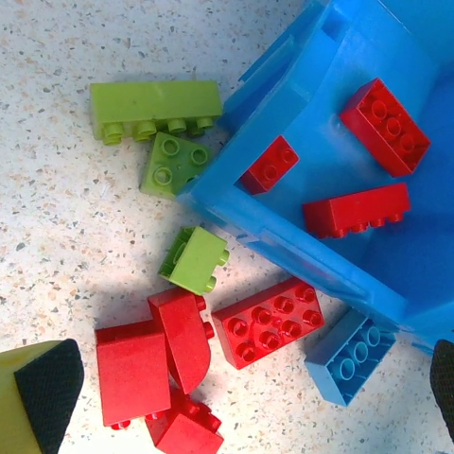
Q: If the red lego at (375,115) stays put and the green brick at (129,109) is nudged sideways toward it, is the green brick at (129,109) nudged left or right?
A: right
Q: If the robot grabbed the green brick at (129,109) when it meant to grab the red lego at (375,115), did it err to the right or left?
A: left
